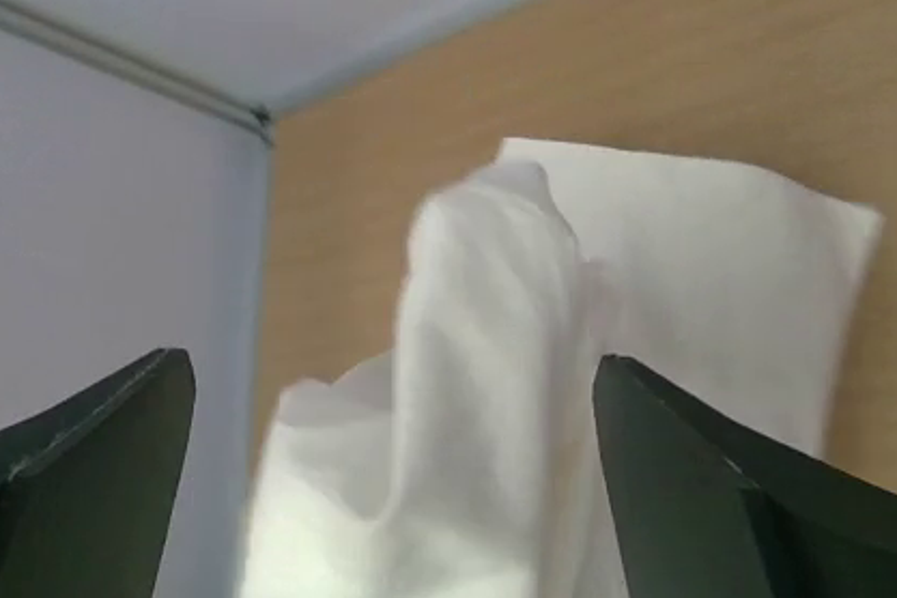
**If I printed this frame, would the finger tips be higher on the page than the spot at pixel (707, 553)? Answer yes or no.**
yes

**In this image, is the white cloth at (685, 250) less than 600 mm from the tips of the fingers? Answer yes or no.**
yes

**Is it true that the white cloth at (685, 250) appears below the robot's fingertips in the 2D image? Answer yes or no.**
no

